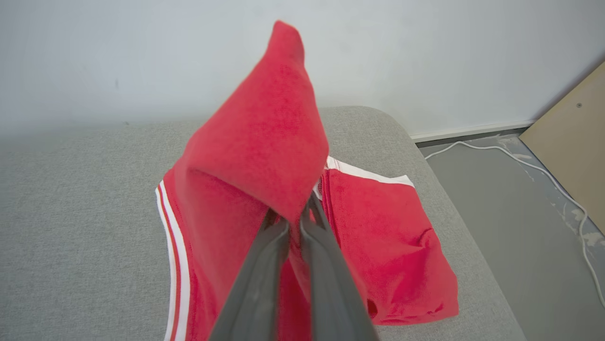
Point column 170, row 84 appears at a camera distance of 40 cm.
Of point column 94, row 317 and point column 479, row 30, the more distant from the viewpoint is point column 479, row 30.
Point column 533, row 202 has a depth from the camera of 69 cm.
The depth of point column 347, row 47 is 41 cm.
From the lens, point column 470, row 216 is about 66 cm away.
